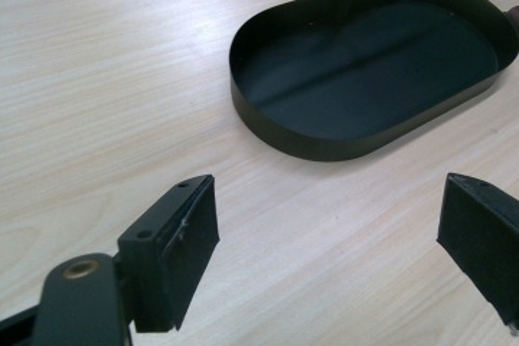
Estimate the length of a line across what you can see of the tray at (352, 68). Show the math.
Physical size ≈ 23.1 cm
Edges: (231, 80), (493, 80)
Size in the image = 493 - 231 = 262 px
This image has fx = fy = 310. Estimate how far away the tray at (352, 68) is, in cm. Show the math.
Depth = focal length × physical size / size in the image = 310 × 23.1 / 262 = 27.3 cm
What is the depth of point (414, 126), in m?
0.253
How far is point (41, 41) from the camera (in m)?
0.260
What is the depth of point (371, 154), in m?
0.245
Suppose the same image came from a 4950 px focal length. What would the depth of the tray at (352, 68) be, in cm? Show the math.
Depth = focal length × physical size / size in the image = 4950 × 23.1 / 262 = 436.4 cm
